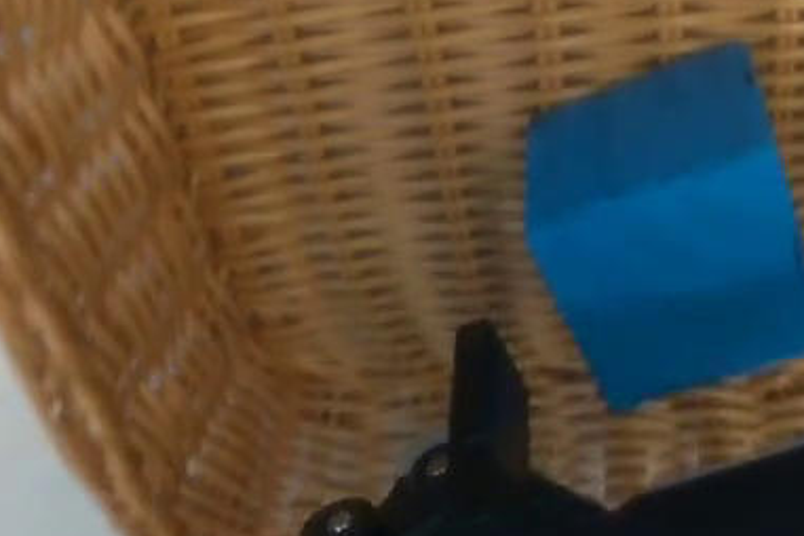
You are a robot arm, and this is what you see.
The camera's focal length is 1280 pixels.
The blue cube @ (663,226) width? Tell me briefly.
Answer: Probably around 49 millimeters.
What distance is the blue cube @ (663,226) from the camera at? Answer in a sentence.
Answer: I'd estimate 242 millimeters.
